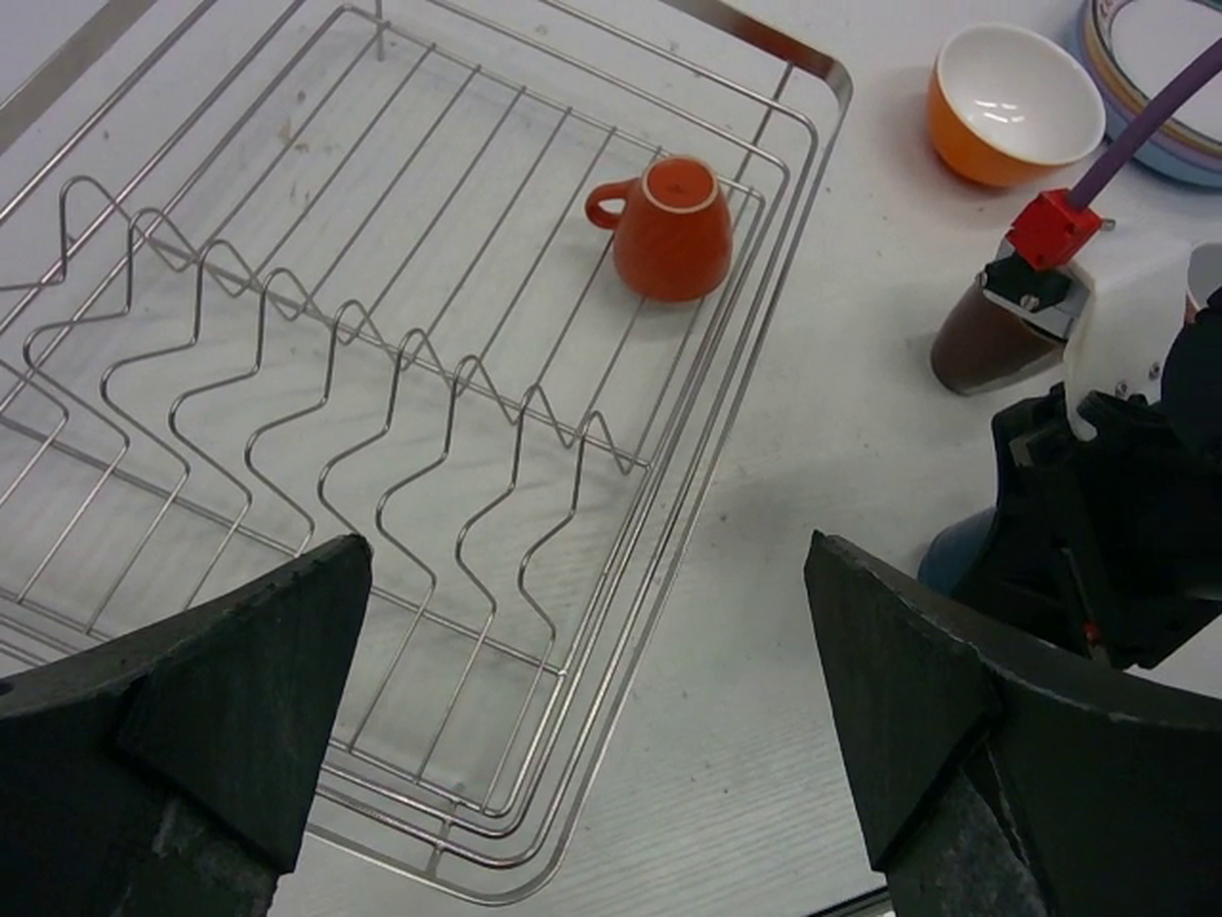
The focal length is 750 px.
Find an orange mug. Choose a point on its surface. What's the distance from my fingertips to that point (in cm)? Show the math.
Where the fingertips would meet: at (581, 587), depth ≈ 14.8 cm
Orange mug: at (673, 247), depth ≈ 36.8 cm
Forward = object depth - fingertip depth = 36.8 - 14.8 = 22.0 cm
Right of the fingertips ≈ 3.3 cm
Down from the fingertips ≈ -13.2 cm
Total distance = √(forward² + right² + down²) = √(22.0² + 3.3² + (-13.2)²) = 25.9 cm
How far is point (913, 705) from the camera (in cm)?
9.7
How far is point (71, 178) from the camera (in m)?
0.388
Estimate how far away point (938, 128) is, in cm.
47.7
